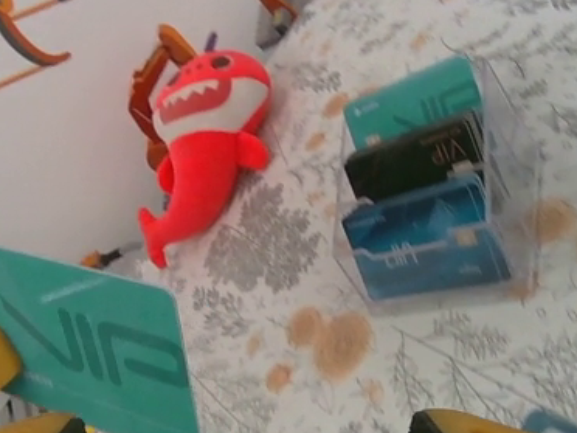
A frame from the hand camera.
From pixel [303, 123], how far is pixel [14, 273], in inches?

18.2 inches

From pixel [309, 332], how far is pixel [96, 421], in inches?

11.0 inches

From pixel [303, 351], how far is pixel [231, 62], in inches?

12.3 inches

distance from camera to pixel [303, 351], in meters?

0.418 meters

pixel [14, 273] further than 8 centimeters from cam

Yes

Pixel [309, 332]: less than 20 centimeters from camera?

No

